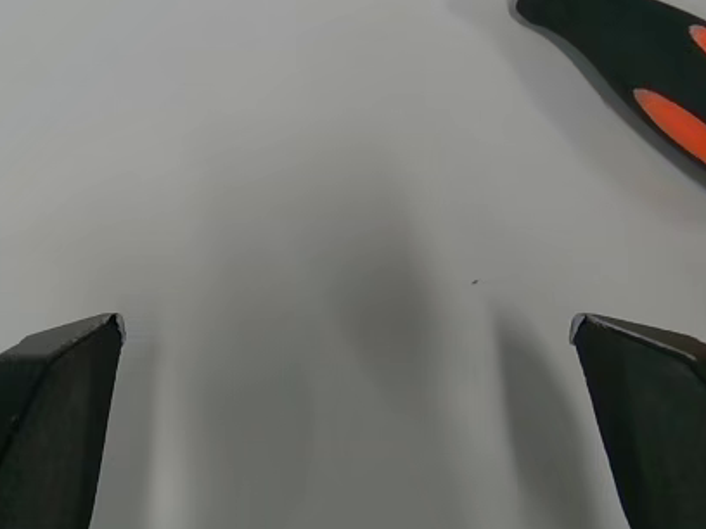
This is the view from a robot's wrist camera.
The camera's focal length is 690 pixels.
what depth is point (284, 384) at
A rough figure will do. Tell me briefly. Approximately 13cm.
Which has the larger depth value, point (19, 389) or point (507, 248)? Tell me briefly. That would be point (507, 248).
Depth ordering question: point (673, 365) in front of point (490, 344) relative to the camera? yes
